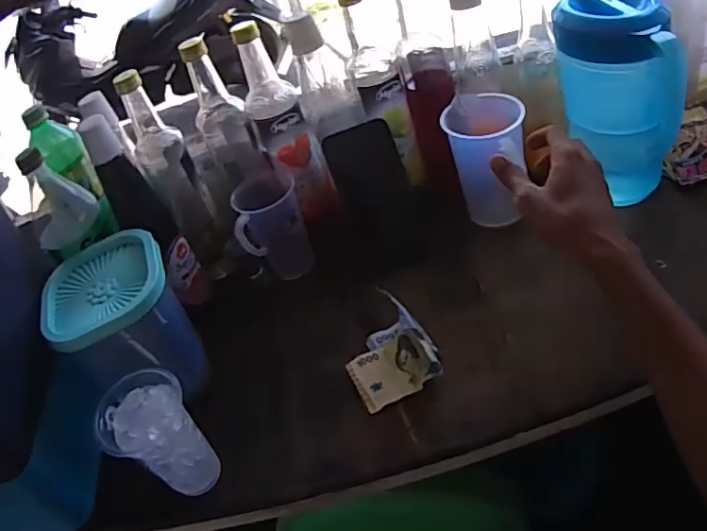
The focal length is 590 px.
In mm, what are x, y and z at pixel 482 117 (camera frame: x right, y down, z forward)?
(144, -166, 629)

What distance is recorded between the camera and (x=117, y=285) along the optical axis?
1.765ft

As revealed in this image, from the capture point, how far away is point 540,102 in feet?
2.151

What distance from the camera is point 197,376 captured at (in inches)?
24.39

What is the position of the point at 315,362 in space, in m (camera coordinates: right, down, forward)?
(-0.040, 0.100, 0.597)

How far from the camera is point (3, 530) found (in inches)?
19.82

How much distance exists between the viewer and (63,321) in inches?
20.05

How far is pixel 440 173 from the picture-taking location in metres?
0.725

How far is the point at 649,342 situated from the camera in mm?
380

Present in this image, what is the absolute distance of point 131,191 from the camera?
0.577 meters

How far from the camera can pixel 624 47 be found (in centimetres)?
48.1

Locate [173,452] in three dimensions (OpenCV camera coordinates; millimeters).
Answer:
(-154, 160, 462)
